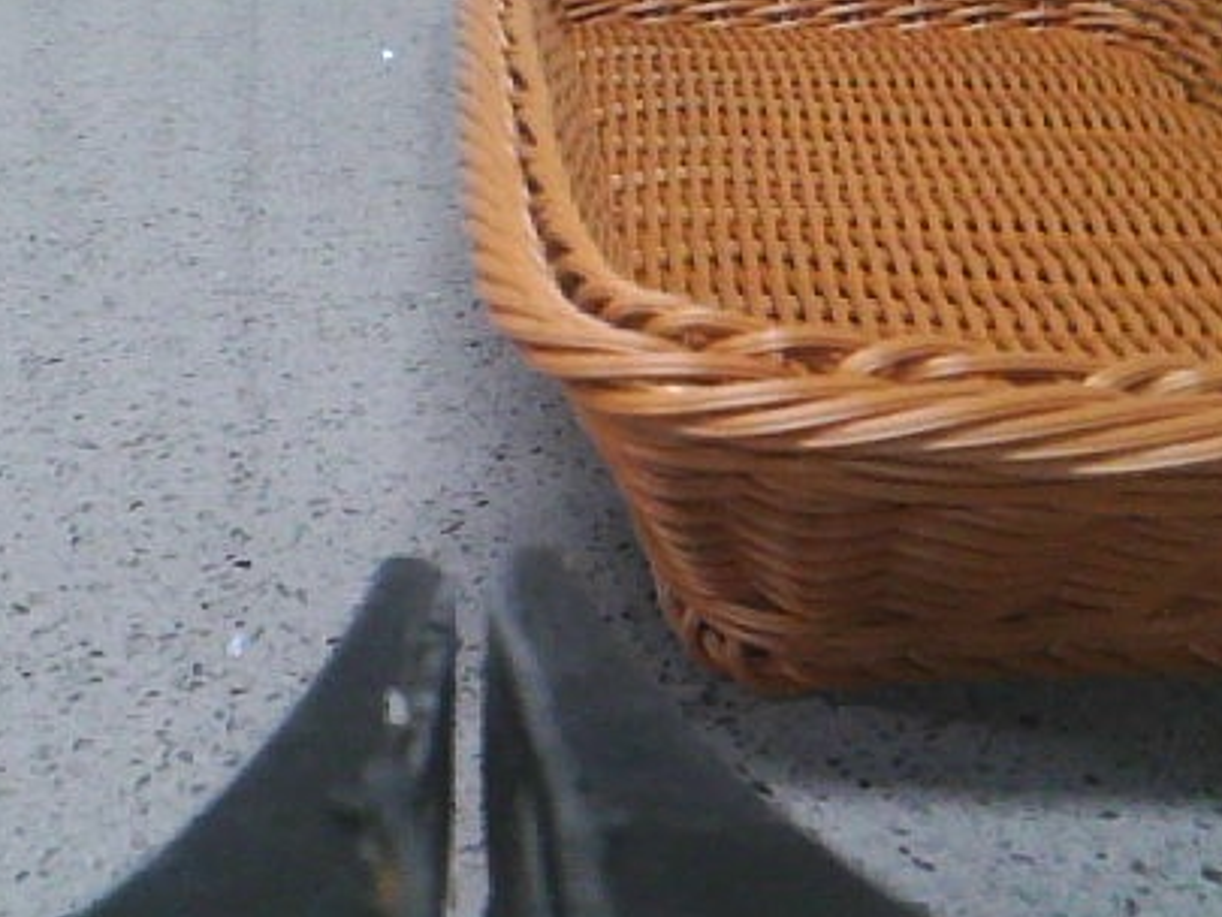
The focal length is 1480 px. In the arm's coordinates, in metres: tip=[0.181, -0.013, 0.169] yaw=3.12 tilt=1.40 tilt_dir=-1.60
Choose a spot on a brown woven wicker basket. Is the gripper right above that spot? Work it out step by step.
Brown woven wicker basket: at (951, 185)
Where the gripper would land: below the image
Error right in the image: about 0.121 m
Error up in the image: about 0.235 m
Image right, in the arm's axes = (cos(yaw), sin(yaw)) = (cos(3.12), sin(3.12)) = (-1.000, 0.022)
Image up, in the arm's axes = (-sin(yaw), cos(yaw)) = (-0.022, -1.000)
Move = error right * image right + error up * image up = 0.121 * (-1.000, 0.022) + 0.235 * (-0.022, -1.000) = (-0.126, -0.232) m
Goal = tip + move = (0.181, -0.013) + (-0.126, -0.232) = (0.055, -0.245) m
Length of the move = sqrt((-0.126)^2 + (-0.232)^2) = 0.264 m
Lined up (within 0.02 m)? 0.264 >= 0.02, so no
